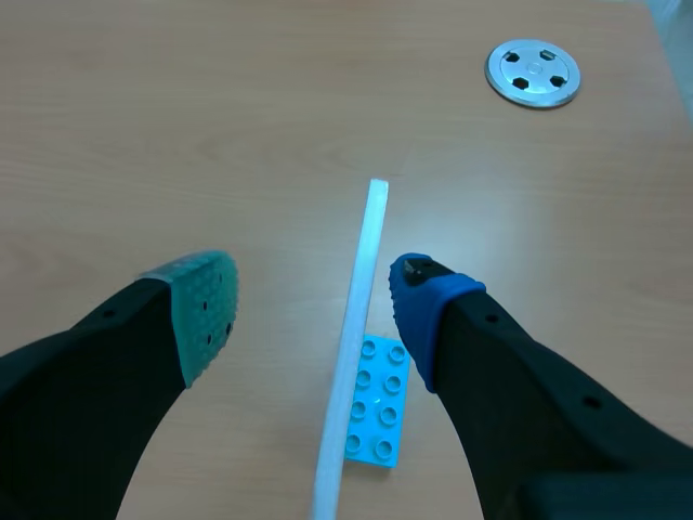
20 cm: is pixel <389, 41> farther than that from the camera? Answer in JSON.
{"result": true}
Can you see whether pixel <49, 287> or pixel <549, 482> is farther from the camera? Answer in JSON.
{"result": "pixel <49, 287>"}
What's the depth of pixel <606, 445> in this frame, in cm? Answer in JSON.
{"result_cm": 6.0}
Find the depth of pixel <465, 329>. (in cm) Answer in JSON.
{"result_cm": 9.9}
